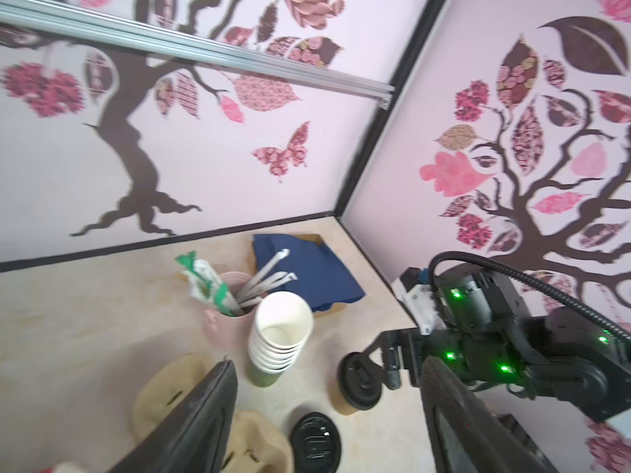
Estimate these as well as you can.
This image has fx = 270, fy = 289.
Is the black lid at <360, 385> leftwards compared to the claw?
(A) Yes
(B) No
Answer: B
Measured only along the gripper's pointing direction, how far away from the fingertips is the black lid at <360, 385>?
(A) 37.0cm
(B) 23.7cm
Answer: B
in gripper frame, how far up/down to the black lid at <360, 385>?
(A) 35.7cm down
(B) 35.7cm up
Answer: A
